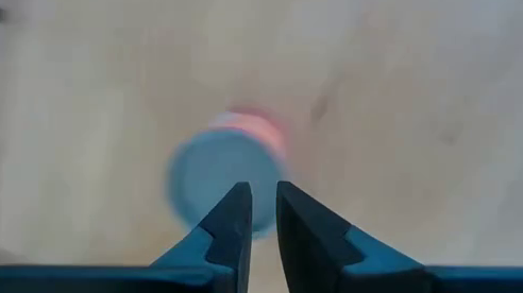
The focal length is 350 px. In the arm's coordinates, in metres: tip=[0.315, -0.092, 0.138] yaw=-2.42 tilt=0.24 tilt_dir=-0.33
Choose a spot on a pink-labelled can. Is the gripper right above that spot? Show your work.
Pink-labelled can: pixel (233, 153)
Going straight down, the gripper lands at: (264, 157)
Gap right in the image ≈ -0.016 m
Gap up in the image ≈ 0.002 m
Image right, in the arm's axes = (cos(yaw), sin(yaw)) = (cos(-2.42), sin(-2.42)) = (-0.751, -0.661)
Image up, in the arm's axes = (-sin(yaw), cos(yaw)) = (0.661, -0.751)
Move = gap right × image right + gap up × image up = -0.016 × (-0.751, -0.661) + 0.002 × (0.661, -0.751) = (0.013, 0.009) m
New position = tip + move = (0.315, -0.092) + (0.013, 0.009) = (0.328, -0.083) m
Distance to move = √(0.013² + 0.009²) = 0.016 m
Lined up (within 0.02 m)? 0.016 < 0.02, so yes
